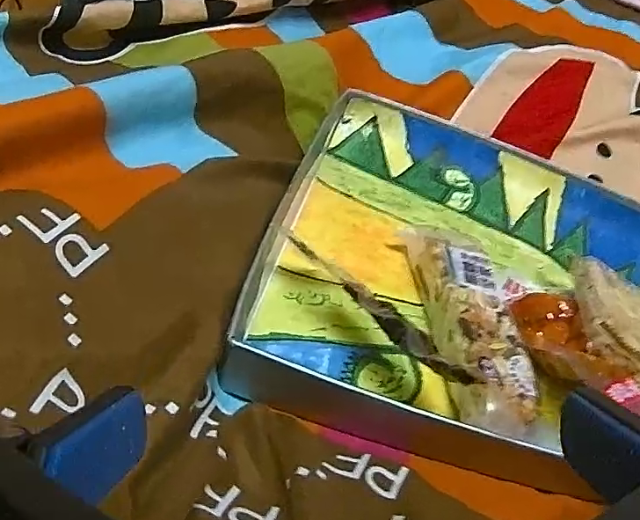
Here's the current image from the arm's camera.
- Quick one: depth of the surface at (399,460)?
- 26.9 centimetres
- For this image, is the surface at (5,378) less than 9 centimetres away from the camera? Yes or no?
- no
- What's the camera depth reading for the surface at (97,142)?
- 28.6 centimetres
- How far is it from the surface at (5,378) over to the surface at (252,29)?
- 38.9 centimetres
